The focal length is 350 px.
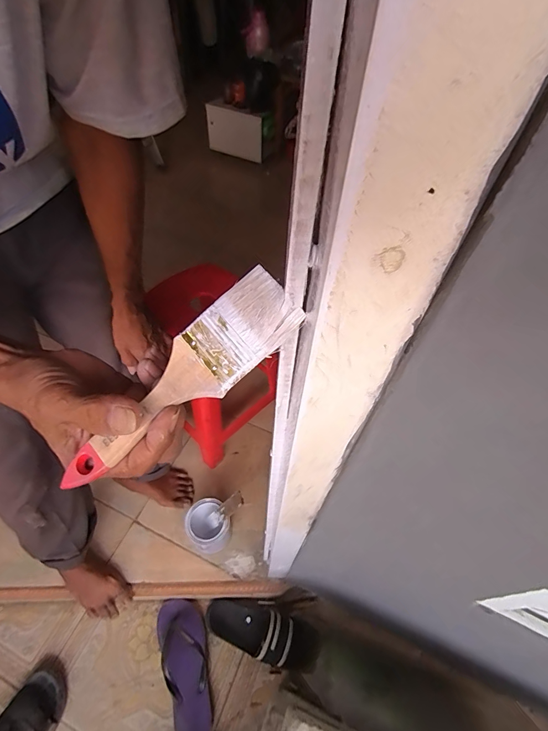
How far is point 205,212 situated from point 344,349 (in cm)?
239.6

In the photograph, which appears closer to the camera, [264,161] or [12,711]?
[12,711]

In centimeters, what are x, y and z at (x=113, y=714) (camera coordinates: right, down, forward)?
(-35.4, 77.0, 78.3)

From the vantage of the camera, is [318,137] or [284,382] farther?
[284,382]

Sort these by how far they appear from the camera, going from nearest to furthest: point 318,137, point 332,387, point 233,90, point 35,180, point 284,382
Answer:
point 318,137, point 332,387, point 284,382, point 35,180, point 233,90

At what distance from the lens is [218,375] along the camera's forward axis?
0.208 meters

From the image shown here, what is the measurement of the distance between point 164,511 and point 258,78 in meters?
2.294

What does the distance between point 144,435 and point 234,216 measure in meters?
2.354

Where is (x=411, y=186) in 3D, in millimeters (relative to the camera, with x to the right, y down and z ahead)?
(40, -52, 104)

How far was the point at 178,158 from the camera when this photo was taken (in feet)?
7.415

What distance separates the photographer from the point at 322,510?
39.0 cm

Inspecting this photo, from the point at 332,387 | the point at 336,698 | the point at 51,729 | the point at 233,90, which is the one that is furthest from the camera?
the point at 233,90

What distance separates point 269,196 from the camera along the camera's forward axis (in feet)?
7.612

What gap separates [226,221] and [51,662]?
222.2 centimetres

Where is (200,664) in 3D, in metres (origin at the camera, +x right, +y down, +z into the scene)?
(-0.170, 0.694, 0.823)

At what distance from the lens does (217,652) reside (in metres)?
0.848

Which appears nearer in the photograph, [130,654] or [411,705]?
[411,705]

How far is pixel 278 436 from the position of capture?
0.327m

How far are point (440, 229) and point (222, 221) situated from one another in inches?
94.75

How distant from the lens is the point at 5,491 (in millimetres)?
565

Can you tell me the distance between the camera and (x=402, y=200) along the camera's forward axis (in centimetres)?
10.7

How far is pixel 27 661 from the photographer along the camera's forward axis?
0.824 m

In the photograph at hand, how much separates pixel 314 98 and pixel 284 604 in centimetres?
105.7
